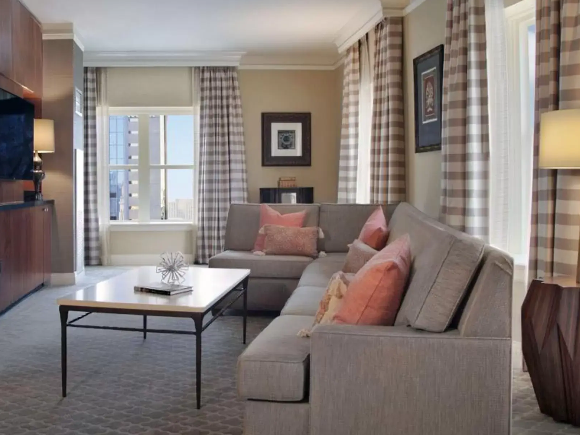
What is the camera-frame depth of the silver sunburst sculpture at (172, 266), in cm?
372.9
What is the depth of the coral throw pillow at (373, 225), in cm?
424.2
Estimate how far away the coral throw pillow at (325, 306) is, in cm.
263.1
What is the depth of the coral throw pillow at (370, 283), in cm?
228.1
